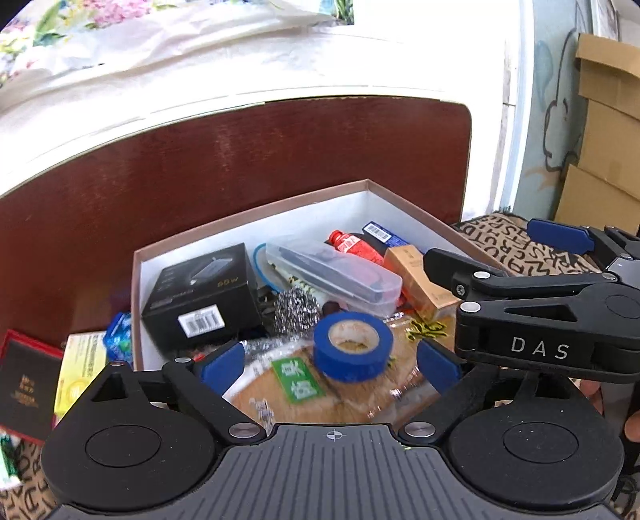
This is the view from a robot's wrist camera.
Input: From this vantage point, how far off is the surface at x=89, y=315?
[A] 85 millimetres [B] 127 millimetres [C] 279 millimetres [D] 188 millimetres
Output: C
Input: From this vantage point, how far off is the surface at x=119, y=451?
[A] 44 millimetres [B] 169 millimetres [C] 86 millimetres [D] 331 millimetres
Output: A
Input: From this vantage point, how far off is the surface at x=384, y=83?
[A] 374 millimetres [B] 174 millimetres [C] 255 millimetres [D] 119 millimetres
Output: A
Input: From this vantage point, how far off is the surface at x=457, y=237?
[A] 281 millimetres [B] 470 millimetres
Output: A
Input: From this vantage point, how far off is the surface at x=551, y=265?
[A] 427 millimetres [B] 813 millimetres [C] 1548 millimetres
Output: A
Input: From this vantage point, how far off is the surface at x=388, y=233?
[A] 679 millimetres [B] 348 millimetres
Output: B
